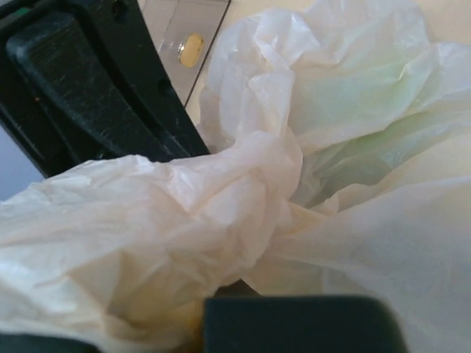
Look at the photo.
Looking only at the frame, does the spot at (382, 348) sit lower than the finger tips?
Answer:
Yes.
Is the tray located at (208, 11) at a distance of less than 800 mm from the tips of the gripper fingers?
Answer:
Yes.
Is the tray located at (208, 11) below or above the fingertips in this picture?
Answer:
Above.
